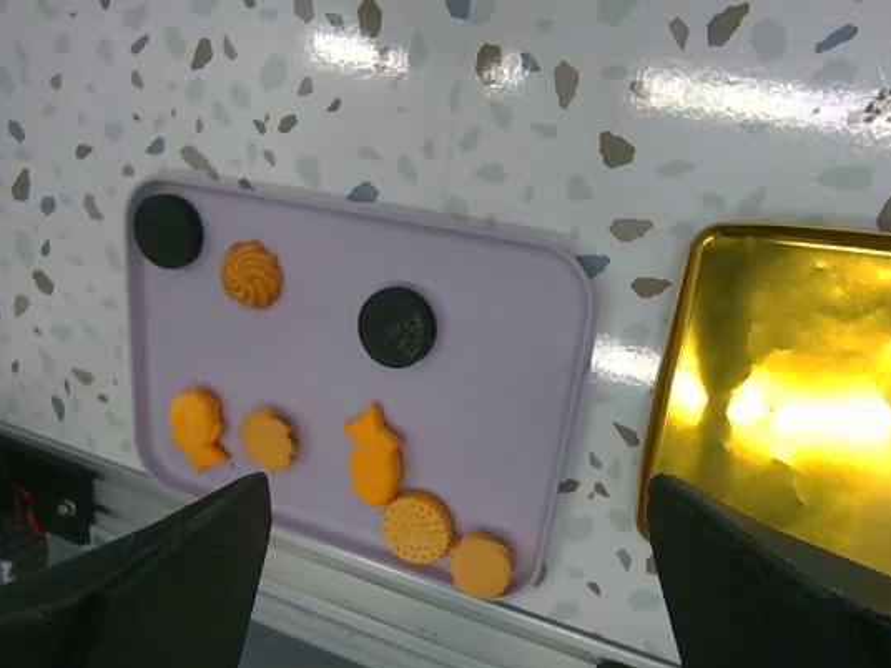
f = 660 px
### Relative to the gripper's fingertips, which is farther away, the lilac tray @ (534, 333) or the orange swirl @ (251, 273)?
The orange swirl

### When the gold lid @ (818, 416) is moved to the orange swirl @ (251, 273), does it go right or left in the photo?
Left

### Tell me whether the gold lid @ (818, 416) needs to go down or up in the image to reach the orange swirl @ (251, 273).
Up

